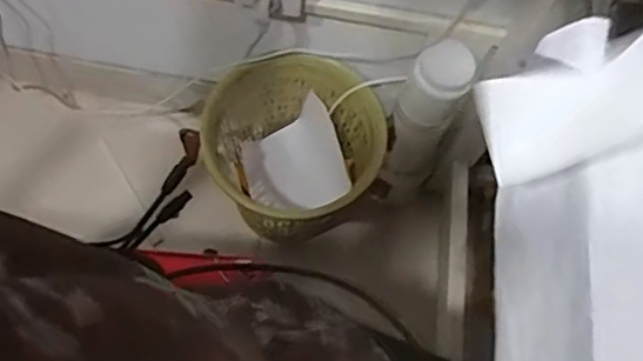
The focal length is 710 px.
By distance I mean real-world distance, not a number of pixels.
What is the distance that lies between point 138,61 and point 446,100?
22.42 inches

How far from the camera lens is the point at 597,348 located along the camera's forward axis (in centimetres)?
48.8

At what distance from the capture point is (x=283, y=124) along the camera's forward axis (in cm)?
122.7

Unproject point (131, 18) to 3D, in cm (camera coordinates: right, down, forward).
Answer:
(-31.6, -26.9, 114.6)

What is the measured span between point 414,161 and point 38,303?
94.7 centimetres

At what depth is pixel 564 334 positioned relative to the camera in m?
0.506

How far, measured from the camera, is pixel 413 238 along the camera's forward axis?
1.270 metres

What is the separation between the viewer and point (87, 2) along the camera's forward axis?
3.655 feet

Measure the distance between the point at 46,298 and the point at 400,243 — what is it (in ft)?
3.513

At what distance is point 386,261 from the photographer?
1.261 metres

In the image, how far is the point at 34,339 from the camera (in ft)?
0.701

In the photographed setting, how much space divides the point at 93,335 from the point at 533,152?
33.8cm

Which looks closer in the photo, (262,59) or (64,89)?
(262,59)

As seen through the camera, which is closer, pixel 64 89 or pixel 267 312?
pixel 267 312

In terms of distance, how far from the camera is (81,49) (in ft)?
3.885

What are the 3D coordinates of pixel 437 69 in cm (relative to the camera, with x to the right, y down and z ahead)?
(15.0, -14.3, 91.5)

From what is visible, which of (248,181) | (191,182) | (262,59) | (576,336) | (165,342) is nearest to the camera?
(165,342)

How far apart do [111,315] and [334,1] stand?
0.751 metres

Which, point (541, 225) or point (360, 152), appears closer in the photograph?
point (541, 225)

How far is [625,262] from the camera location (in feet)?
1.670

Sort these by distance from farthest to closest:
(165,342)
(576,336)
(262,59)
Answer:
(262,59), (576,336), (165,342)

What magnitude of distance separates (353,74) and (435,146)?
0.175 m

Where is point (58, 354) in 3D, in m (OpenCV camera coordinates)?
(-0.082, 0.054, 0.221)
